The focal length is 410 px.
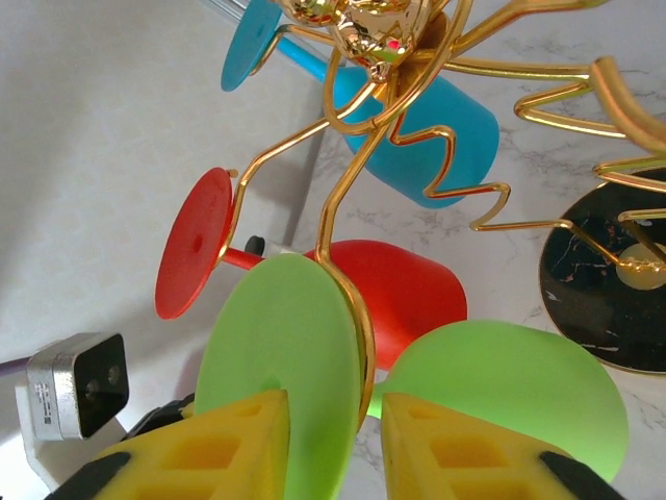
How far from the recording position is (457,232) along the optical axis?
463mm

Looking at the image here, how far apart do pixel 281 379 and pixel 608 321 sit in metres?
0.293

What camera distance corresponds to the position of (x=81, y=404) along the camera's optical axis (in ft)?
0.608

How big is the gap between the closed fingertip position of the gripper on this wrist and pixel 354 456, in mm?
441

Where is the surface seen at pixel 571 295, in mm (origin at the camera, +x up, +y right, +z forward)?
(-34, 192, 326)

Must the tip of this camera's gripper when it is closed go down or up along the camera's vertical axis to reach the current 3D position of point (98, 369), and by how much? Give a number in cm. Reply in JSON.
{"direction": "down", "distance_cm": 2.1}

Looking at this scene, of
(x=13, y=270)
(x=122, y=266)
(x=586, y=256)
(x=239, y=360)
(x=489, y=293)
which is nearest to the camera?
(x=239, y=360)

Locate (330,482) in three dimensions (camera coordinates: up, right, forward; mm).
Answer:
(-45, 0, 81)

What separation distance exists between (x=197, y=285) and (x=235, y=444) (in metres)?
0.109

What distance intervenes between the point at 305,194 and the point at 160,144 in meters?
0.283

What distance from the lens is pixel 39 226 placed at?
1.917 ft

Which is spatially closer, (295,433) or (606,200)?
(295,433)

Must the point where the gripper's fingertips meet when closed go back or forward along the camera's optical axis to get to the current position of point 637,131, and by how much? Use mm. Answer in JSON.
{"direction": "back", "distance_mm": 31}

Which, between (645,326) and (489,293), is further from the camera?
(489,293)

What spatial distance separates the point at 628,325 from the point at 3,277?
72.2 cm

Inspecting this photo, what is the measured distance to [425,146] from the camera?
25.8cm

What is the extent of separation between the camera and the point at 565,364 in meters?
0.162

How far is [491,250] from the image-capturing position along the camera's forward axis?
0.421m

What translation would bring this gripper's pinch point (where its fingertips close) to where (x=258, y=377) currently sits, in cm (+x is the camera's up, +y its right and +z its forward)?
(0.2, -2.1, 1.9)

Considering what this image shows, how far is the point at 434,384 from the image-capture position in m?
0.143

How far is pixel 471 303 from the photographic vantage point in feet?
1.379

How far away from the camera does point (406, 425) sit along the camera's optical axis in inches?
2.89

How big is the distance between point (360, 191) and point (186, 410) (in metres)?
0.459

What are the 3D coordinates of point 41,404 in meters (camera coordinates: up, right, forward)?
(-0.068, -0.131, 0.182)

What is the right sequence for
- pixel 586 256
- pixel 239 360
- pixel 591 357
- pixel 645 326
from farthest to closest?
1. pixel 586 256
2. pixel 645 326
3. pixel 591 357
4. pixel 239 360

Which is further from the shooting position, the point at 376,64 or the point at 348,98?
the point at 348,98

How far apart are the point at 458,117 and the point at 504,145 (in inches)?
8.61
